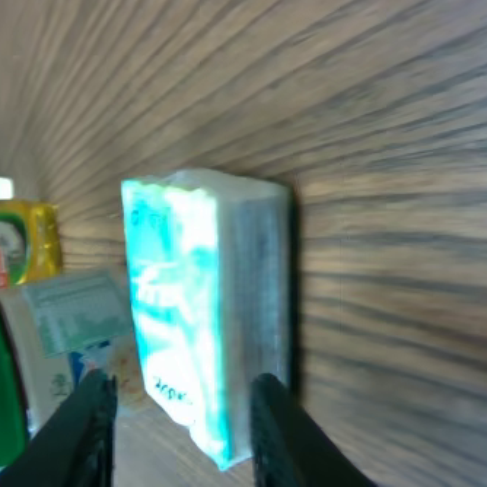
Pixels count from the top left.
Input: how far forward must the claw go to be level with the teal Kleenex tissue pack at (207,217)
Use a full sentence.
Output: The fingertips would draw level with the teal Kleenex tissue pack at (207,217) after a forward move of 3.1 cm.
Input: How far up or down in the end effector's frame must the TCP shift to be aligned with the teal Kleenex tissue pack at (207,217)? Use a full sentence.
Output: For the arm to point straight at the teal Kleenex tissue pack at (207,217), its up/down shift in the gripper's frame is 2.5 cm up.
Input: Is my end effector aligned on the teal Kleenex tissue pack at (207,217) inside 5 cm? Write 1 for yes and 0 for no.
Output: 1
